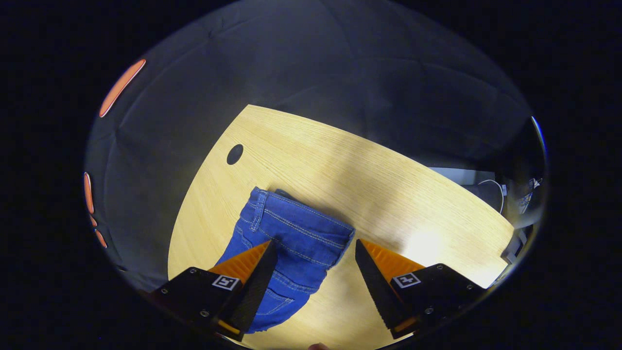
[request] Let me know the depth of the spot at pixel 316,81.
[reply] The camera is 40.5 cm from the spot at pixel 316,81.
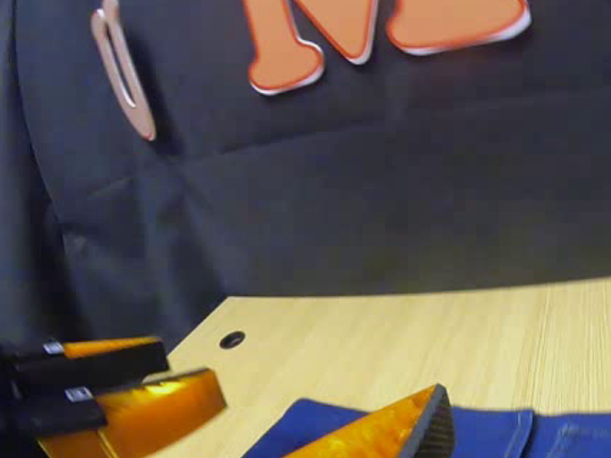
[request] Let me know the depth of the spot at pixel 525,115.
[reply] The camera is 42.9 cm from the spot at pixel 525,115.
